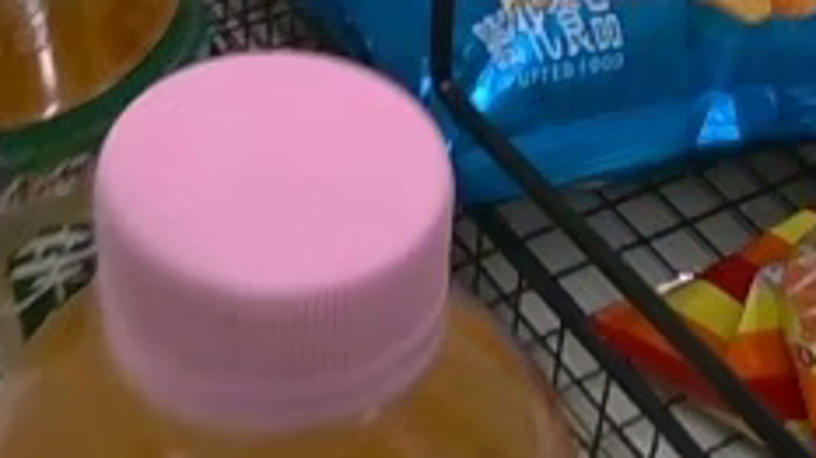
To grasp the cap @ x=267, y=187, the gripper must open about 2.8 cm.
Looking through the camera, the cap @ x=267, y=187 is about 11.1 cm away.
